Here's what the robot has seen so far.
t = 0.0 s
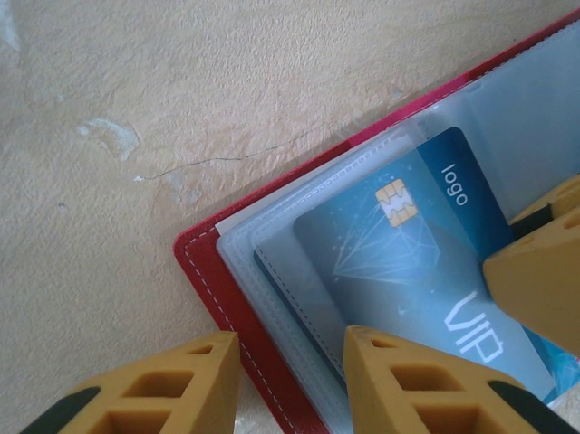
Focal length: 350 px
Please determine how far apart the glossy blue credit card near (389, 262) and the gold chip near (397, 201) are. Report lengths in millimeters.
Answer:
It's about 17 millimeters.
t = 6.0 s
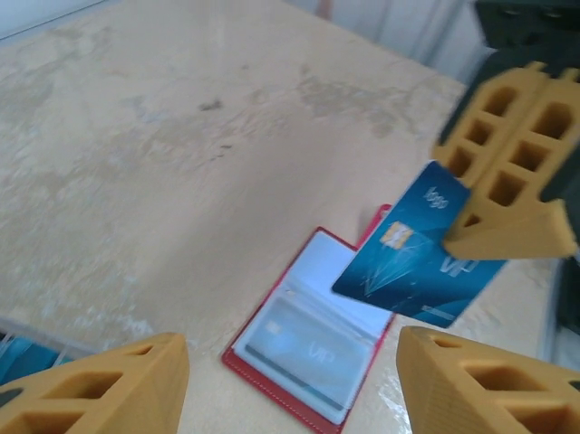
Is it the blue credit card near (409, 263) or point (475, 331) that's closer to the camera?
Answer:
It's the blue credit card near (409, 263).
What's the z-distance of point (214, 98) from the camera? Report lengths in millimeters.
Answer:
That's 455 millimeters.
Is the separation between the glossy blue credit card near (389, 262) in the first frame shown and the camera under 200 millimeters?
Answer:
Yes
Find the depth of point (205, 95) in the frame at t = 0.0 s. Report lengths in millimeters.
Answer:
Around 98 millimeters.
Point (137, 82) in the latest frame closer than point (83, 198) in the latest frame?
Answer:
No
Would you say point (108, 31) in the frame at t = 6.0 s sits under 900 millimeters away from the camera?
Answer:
Yes
